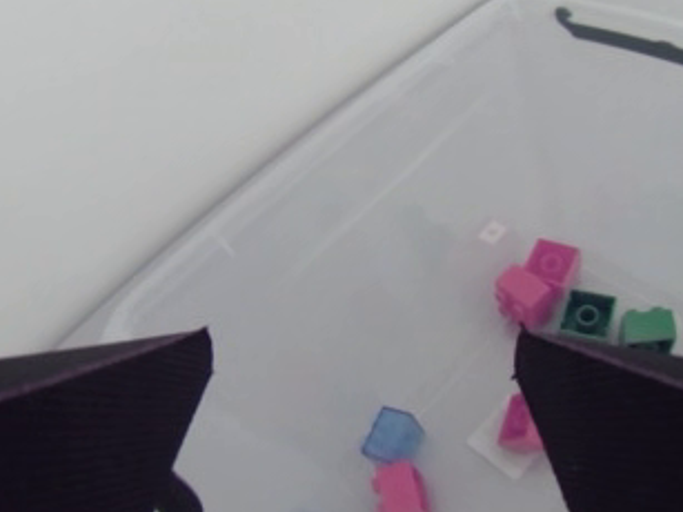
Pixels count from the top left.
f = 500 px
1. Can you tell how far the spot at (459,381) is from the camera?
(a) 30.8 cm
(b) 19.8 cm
a
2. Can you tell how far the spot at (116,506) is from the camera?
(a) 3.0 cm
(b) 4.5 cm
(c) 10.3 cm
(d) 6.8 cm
d
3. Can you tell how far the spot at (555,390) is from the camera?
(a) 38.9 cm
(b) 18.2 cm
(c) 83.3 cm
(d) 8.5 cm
d
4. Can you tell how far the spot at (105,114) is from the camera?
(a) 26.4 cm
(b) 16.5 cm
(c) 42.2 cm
c
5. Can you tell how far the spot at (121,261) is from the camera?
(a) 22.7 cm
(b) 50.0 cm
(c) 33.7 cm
b
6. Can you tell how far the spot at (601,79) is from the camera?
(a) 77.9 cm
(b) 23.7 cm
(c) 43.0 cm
b
